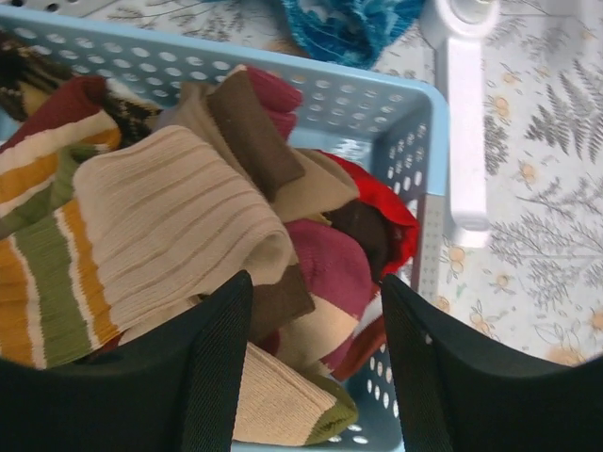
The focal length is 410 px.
**Question:** Can you see whether the surface at (183, 18) or the surface at (87, 143) is farther from the camera?
(A) the surface at (183, 18)
(B) the surface at (87, 143)
**Answer:** A

**Question:** Q: distance between the surface at (298, 283) and the surface at (283, 279)?
**Answer:** 9 mm

**Question:** Please report the distance between the lens and the surface at (298, 283).
(A) 217 mm
(B) 398 mm
**Answer:** A

**Question:** how about the surface at (283, 279), is it farther than 530 mm from the camera
(A) Yes
(B) No
**Answer:** B

